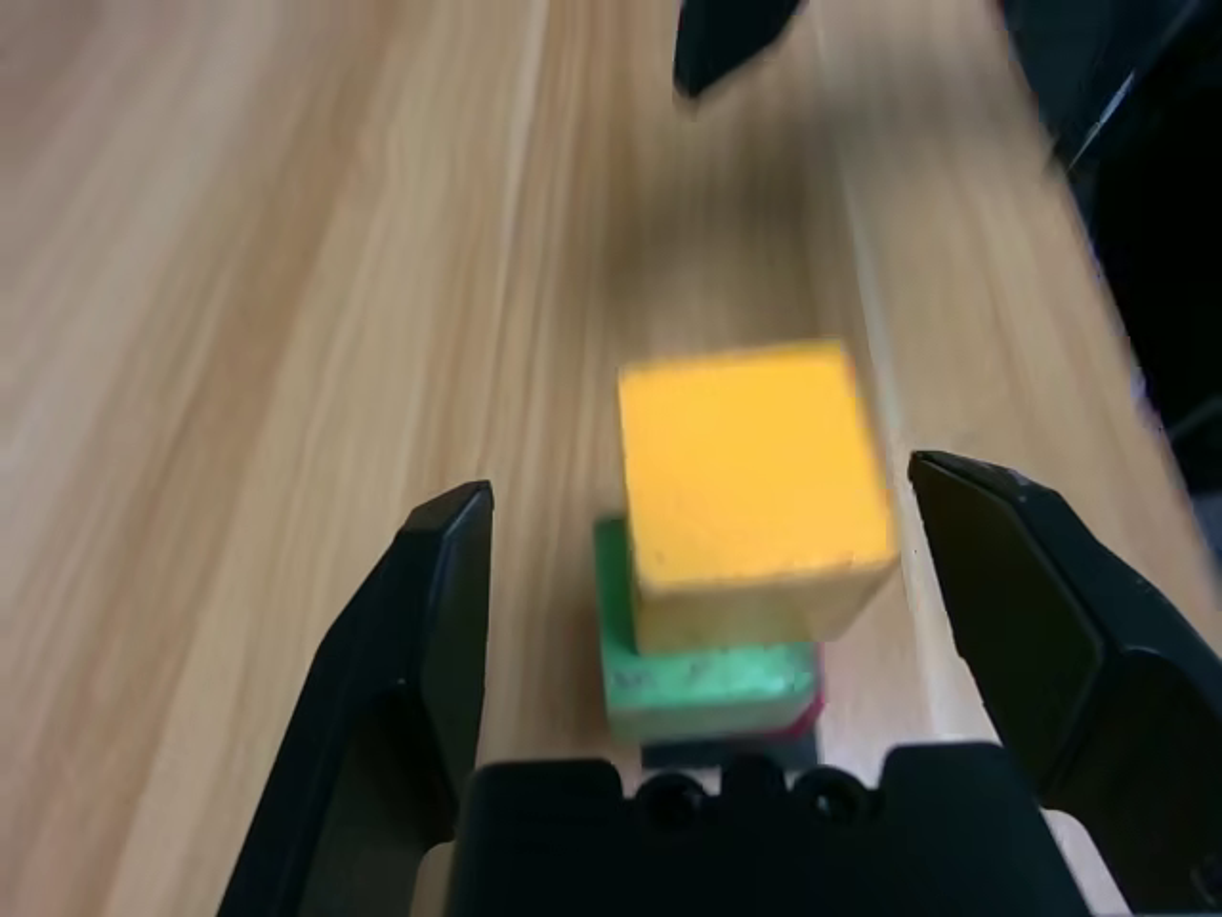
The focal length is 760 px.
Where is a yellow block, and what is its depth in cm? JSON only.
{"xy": [757, 491], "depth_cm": 12.5}
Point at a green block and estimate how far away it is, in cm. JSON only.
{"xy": [749, 688], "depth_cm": 15.0}
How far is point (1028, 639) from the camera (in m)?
0.093
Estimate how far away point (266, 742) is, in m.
0.209
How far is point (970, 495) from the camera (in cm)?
11.1
